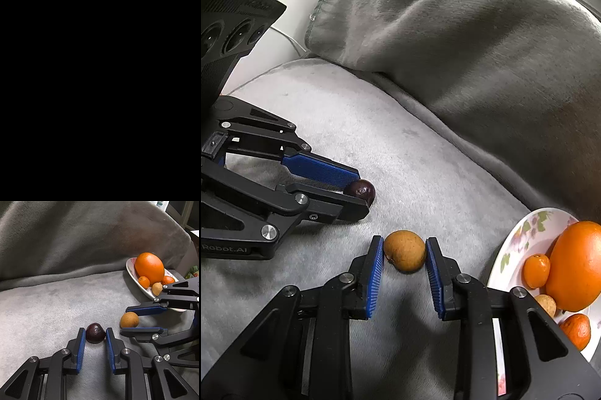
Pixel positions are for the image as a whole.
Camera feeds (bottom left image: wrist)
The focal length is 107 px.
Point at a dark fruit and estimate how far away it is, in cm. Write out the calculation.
Location: (95, 333)
Edges: (88, 325), (100, 342)
Size in pixels = √((100 - 88)² + (342 - 325)²) = 21 px
Physical size ≈ 2.4 cm
Distance = focal length · physical size / size in pixels = 107 · 2.4 / 21 = 12.2 cm
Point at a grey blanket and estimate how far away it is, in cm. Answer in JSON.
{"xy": [37, 312], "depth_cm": 13.1}
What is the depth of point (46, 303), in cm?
14.4
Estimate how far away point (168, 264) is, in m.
0.323
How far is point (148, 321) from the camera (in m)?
0.161
